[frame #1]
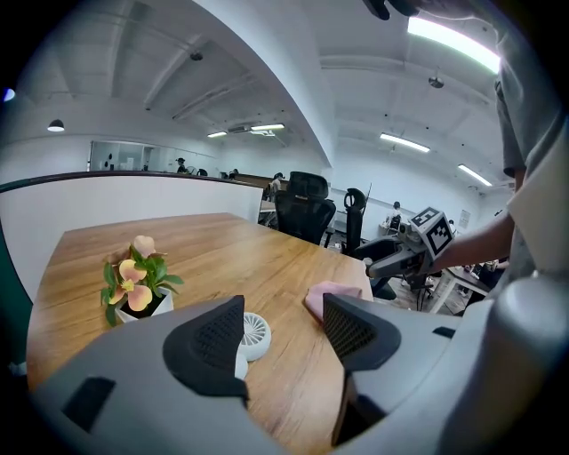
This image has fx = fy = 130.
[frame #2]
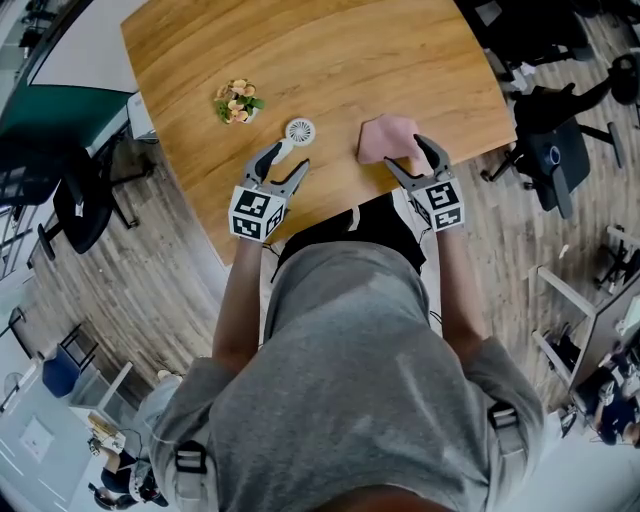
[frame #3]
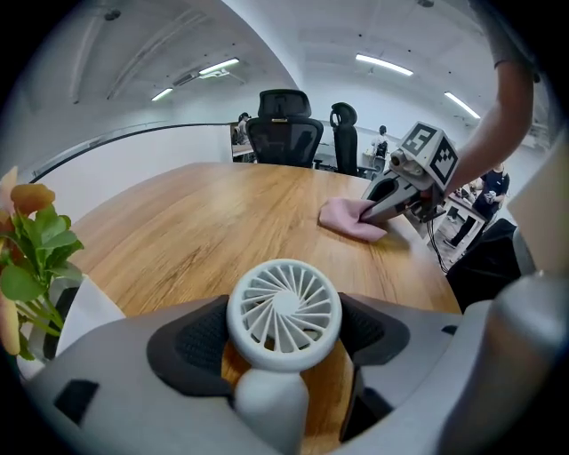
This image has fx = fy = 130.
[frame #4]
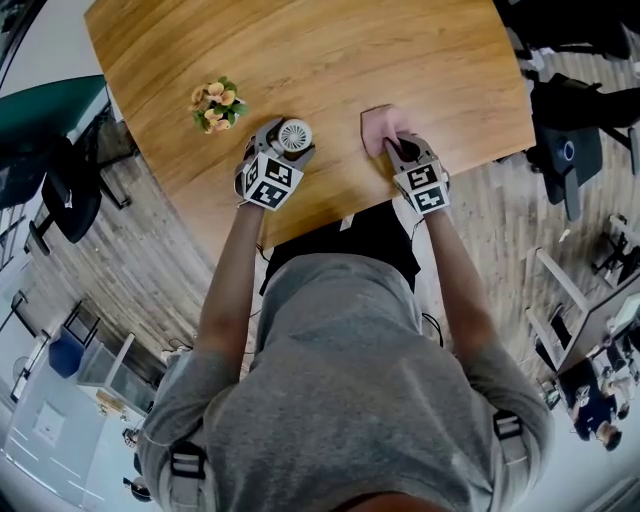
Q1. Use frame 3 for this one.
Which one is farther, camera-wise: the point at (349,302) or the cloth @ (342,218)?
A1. cloth @ (342,218)

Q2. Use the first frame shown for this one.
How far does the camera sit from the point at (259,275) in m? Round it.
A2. 0.4

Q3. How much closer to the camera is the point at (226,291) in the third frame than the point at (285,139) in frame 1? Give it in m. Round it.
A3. 4.2

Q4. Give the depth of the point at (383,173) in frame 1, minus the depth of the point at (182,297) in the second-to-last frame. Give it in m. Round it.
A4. 3.3

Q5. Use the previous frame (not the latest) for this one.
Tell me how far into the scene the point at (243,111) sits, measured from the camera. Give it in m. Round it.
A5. 3.1

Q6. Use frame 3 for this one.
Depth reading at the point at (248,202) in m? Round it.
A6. 0.3

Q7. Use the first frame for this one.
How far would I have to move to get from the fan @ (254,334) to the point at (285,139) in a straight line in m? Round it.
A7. 5.4

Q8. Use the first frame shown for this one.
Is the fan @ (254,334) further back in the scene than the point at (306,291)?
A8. nope

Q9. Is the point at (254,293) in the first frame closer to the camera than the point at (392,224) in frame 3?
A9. nope

